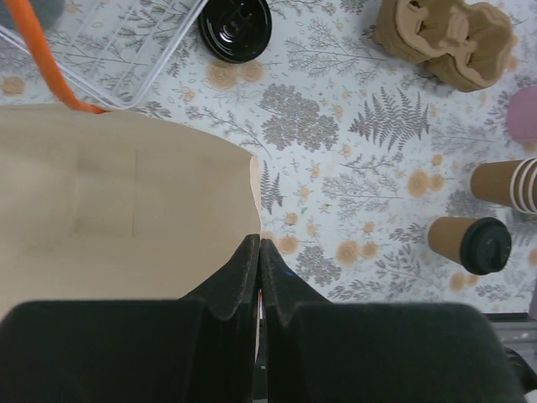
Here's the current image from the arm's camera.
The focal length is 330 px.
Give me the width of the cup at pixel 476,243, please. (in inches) That'd be about 3.1 inches.
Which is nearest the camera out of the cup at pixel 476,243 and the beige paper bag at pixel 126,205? The beige paper bag is closer.
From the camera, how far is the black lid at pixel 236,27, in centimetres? Close to 40.3 centimetres.
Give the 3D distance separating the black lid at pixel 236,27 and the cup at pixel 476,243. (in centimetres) 44.8 centimetres or so.
